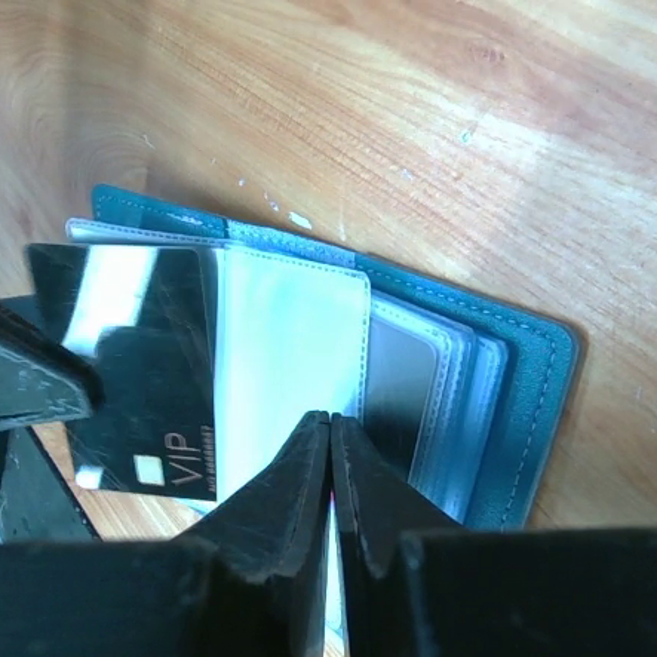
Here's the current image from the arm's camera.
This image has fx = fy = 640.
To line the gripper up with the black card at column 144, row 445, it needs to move 5.6 cm to the left.
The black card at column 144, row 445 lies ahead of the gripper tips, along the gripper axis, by 2.4 cm.
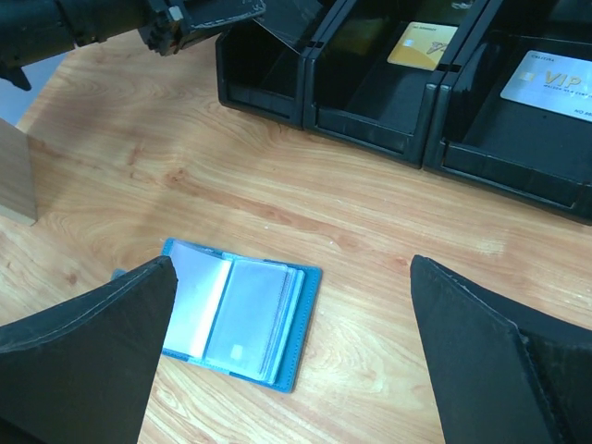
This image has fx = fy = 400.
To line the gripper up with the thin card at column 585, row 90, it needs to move 23.9 cm to the right.
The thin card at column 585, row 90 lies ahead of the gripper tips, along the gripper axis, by 19.8 cm.
